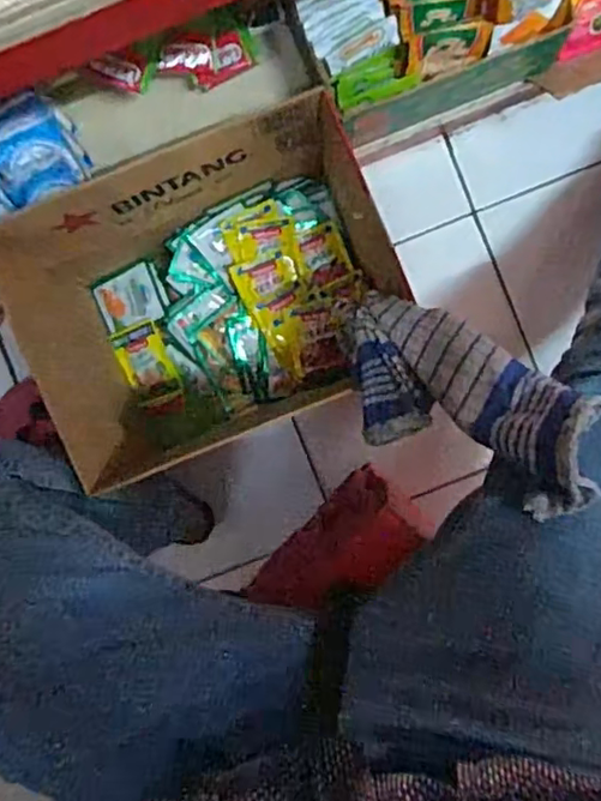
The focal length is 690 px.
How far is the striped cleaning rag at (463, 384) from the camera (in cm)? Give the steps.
Edge pixels: (336, 312), (590, 428)
Actual size ≈ 21.7 cm
Apparent size = √((590 − 336)² + (428 − 312)²) = 279 px
Depth = focal length × actual size ÷ apparent size = 690 × 21.7 ÷ 279 = 53.7 cm
